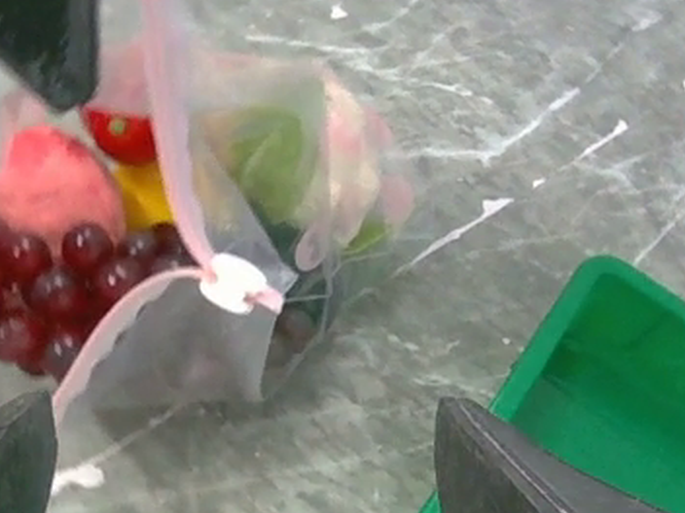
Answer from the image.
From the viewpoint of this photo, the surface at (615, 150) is 57.5 cm away.
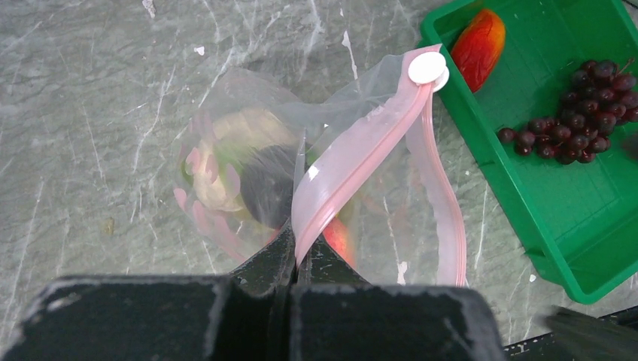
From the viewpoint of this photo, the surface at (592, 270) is 38.8 cm away.
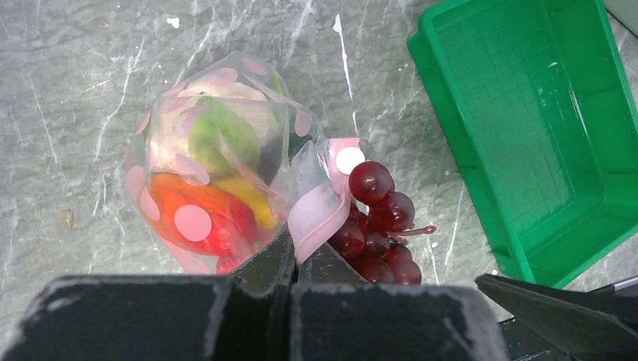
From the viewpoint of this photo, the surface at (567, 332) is 17.3 cm away.
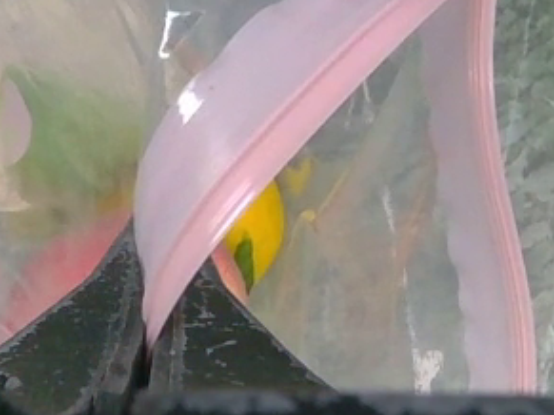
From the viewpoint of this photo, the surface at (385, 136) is 40.6 cm away.
